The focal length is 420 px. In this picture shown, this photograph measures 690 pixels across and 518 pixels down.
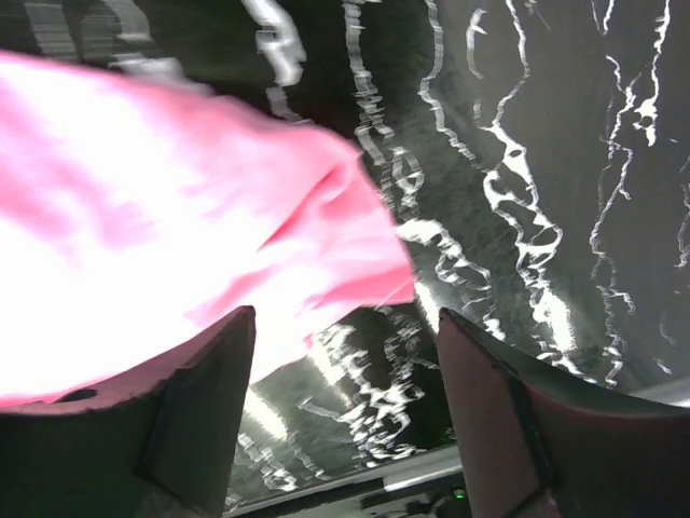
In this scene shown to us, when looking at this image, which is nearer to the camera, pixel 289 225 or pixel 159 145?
pixel 159 145

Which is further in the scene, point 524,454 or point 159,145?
point 159,145

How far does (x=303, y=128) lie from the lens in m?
0.186

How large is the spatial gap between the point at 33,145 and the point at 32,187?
0.71 inches

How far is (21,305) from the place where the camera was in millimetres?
207

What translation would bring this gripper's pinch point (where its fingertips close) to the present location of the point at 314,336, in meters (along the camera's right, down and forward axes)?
(-0.022, 0.029, 0.133)

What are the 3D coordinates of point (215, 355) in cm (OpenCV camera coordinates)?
(-3.4, 2.3, 10.7)

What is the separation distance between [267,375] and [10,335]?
0.502 ft

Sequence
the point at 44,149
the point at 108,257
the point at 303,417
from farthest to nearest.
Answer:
the point at 303,417
the point at 108,257
the point at 44,149

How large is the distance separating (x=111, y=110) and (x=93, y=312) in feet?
0.339

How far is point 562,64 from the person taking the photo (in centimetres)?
19.4

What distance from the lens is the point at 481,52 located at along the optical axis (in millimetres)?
188

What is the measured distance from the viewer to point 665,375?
346 millimetres

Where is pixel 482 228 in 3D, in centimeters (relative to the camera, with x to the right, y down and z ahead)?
(7.7, -2.0, 24.4)

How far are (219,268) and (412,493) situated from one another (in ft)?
1.083

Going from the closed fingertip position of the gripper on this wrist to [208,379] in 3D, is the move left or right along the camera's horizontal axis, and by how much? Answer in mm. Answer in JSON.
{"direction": "left", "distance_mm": 32}

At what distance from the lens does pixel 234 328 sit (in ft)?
0.409

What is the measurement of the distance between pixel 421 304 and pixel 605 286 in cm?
12.5

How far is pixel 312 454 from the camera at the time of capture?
0.373 metres

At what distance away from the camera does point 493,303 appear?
281mm

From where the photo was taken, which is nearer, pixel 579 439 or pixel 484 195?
pixel 579 439

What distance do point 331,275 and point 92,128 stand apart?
138 millimetres

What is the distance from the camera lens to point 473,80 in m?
0.195

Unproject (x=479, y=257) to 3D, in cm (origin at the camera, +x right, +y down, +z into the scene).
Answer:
(7.9, -0.4, 25.7)

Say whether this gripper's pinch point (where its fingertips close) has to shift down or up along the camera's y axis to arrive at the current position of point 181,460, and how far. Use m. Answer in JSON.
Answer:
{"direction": "down", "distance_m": 0.021}

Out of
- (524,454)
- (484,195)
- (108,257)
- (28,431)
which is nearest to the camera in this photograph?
(28,431)

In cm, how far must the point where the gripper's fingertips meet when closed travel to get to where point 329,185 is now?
7.4
